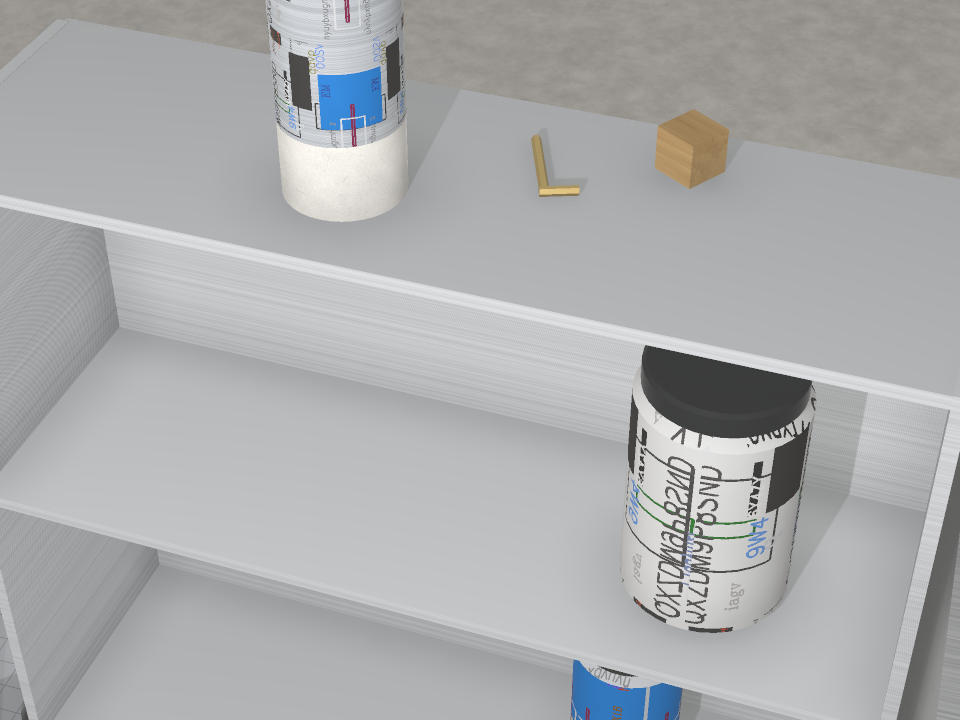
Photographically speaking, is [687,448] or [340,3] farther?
[687,448]

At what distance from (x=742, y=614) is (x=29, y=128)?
0.43m

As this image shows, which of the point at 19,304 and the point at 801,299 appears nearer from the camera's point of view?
the point at 801,299

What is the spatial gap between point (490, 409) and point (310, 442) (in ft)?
0.35

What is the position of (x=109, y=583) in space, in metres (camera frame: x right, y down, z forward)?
(-0.245, 0.148, 1.149)

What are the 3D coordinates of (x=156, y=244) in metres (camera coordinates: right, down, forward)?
(-0.192, -0.068, 1.031)

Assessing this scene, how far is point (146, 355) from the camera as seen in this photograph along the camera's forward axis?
3.488 feet

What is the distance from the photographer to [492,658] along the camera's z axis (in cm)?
115.2

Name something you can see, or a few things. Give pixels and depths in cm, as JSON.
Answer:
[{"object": "hex key", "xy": [542, 174], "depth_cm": 82.6}, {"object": "jar", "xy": [712, 489], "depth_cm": 81.9}]

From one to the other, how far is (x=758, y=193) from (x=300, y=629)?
50.5 centimetres

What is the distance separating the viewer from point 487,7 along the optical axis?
4.19 meters

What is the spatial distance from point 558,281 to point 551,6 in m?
3.53

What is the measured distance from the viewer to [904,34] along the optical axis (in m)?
4.09

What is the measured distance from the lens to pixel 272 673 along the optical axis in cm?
114.2

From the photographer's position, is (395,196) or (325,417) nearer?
(395,196)

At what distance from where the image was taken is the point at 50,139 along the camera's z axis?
0.86 meters

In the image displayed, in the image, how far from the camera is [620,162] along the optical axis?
84.2 cm

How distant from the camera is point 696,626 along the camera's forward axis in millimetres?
879
